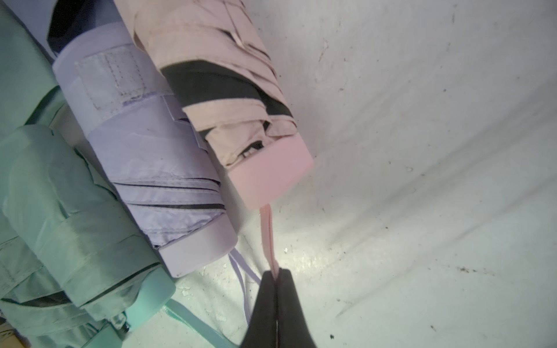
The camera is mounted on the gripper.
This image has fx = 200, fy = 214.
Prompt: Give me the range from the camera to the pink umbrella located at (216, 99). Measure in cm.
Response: 8cm

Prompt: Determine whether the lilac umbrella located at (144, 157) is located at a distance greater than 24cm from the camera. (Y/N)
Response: N

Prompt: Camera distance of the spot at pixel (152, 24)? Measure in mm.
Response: 81mm

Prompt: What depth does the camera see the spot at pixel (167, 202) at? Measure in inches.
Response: 5in

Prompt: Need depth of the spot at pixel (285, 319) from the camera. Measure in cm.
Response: 7cm

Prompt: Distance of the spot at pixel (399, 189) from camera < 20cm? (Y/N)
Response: Y

